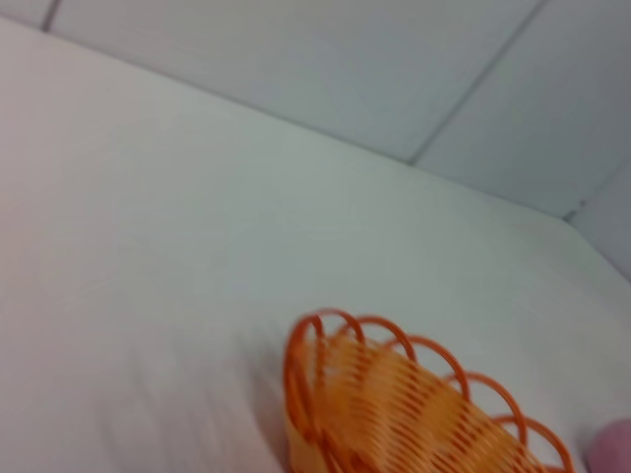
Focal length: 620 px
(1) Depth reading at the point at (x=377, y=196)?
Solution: I'd estimate 51.4 cm.
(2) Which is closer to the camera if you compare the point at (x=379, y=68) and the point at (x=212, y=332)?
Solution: The nearer one is the point at (x=212, y=332).
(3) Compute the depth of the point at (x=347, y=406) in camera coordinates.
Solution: Around 27.0 cm.
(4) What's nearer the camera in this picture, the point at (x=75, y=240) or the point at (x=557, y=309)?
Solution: It looks like the point at (x=75, y=240) is nearer.
